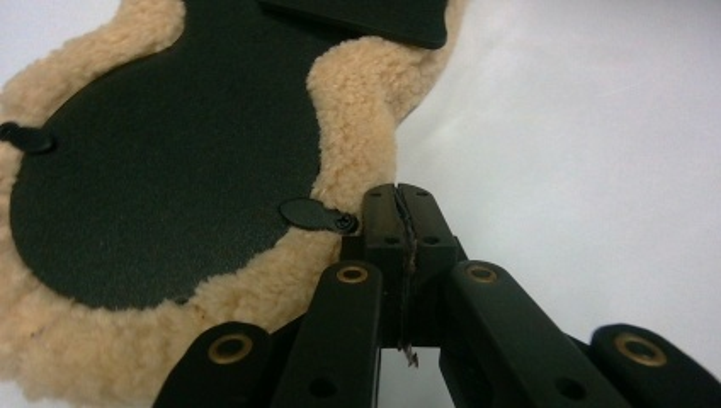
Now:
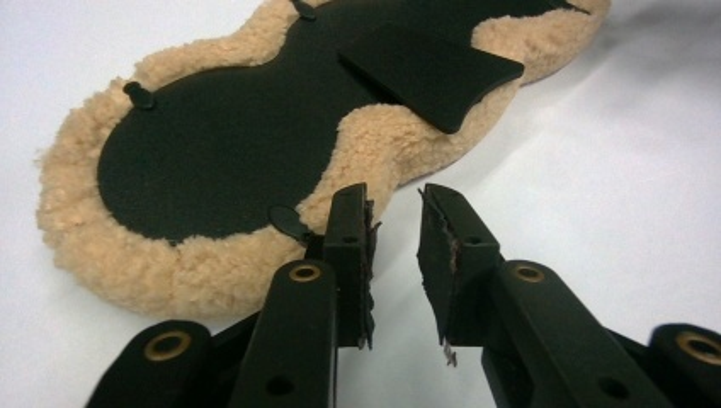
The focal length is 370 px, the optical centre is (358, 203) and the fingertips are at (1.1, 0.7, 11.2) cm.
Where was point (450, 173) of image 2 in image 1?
[434, 99]
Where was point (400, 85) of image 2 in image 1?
[355, 13]
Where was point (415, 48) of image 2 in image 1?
out of view
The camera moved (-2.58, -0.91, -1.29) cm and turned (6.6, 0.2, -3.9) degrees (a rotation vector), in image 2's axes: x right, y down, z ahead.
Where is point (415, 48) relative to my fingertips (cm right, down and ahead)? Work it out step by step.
Same point in image 1: out of view, so can't triangulate
Depth by eye ≈ 16.0 cm
Right of the camera = (x − centre x) × depth / focal length = (415 − 358) × 16.0 / 370 = 2.5 cm
Down from the camera = (y − centre y) × depth / focal length = (48 − 203) × 16.0 / 370 = -6.7 cm
From the fingertips = (right, down, depth) − fingertips = (2.5, -6.7, 16.0) − (1.1, 0.7, 11.2) = (1.4, -7.4, 4.8) cm
Between the fingers? no
